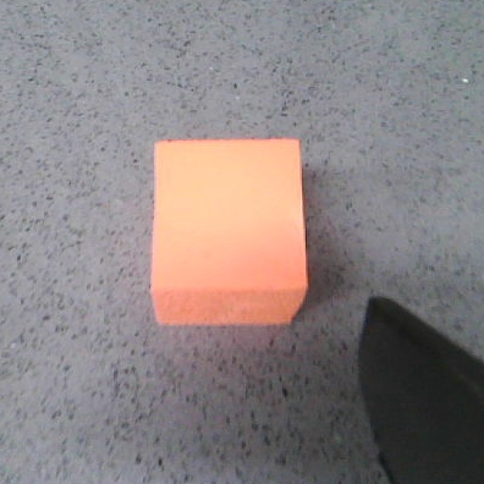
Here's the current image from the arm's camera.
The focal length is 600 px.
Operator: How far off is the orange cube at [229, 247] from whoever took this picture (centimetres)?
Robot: Around 22.7 cm
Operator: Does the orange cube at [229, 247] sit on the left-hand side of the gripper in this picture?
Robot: No
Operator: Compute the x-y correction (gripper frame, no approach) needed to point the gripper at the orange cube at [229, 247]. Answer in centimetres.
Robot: Right 1.9 cm and down 3.1 cm
